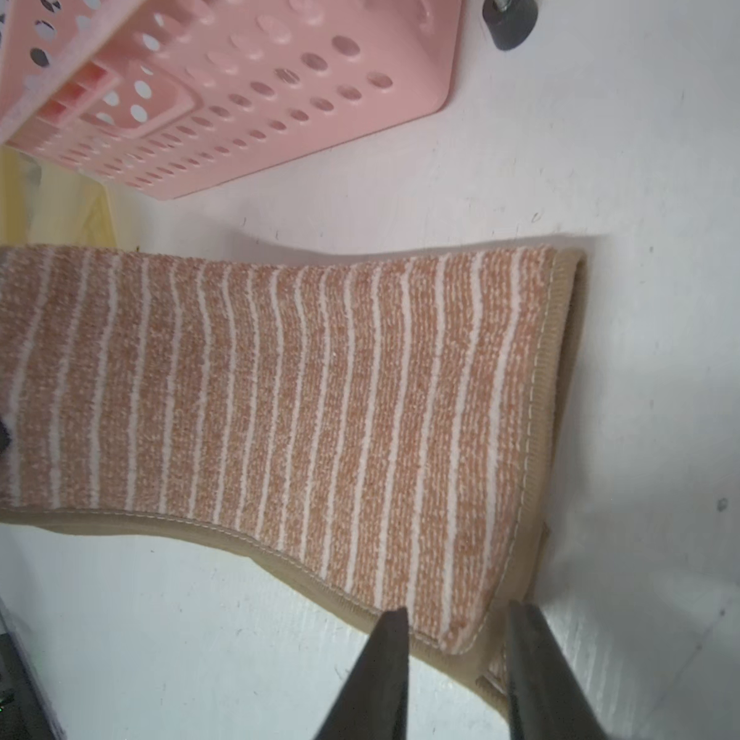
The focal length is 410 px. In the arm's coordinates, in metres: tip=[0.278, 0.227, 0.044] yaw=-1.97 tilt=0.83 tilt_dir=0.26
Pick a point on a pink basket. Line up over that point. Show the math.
Pink basket: pixel (169, 96)
Where the gripper would land: (459, 588)
Gap right in the picture ≈ -0.092 m
Gap up in the picture ≈ 0.154 m
Picture right, in the arm's axes = (cos(yaw), sin(yaw)) = (cos(-1.97), sin(-1.97)) = (-0.389, -0.921)
Picture up, in the arm's axes = (-sin(yaw), cos(yaw)) = (0.921, -0.389)
Move = gap right * picture right + gap up * picture up = -0.092 * (-0.389, -0.921) + 0.154 * (0.921, -0.389) = (0.178, 0.025) m
New position = tip + move = (0.278, 0.227) + (0.178, 0.025) = (0.456, 0.252) m
Length of the move = sqrt(0.178^2 + 0.025^2) = 0.180 m
Lined up before moving (within 0.02 m)? 0.180 >= 0.02, so no
